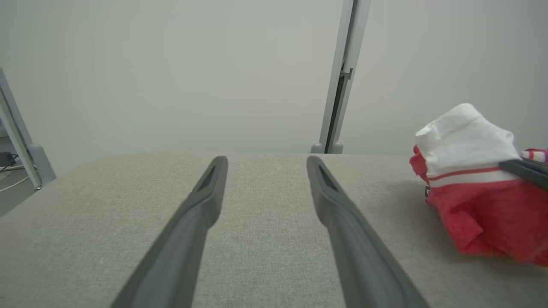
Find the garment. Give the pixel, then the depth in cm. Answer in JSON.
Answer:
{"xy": [470, 188], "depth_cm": 19.2}

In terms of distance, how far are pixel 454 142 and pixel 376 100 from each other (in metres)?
0.572

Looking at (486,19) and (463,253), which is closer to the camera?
(463,253)

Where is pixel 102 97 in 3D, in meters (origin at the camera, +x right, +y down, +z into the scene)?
(-0.545, -0.202, 0.625)

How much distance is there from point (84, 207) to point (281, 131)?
573 millimetres

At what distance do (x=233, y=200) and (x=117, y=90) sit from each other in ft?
2.002

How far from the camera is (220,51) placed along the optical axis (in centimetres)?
59.9

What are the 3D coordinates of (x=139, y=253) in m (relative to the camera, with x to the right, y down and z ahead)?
(-0.141, 0.096, 0.208)

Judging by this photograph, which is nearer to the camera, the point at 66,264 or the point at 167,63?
the point at 66,264

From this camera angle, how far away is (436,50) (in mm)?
645

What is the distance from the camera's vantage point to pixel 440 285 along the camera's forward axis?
7.57 inches

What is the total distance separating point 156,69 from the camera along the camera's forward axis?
0.606 metres

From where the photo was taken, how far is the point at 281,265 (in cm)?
20.5

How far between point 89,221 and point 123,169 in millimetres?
135

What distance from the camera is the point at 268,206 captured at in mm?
277

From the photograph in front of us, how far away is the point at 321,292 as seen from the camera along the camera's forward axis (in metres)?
0.184

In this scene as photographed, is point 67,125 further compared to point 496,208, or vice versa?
point 67,125

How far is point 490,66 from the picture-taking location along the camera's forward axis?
67.9cm
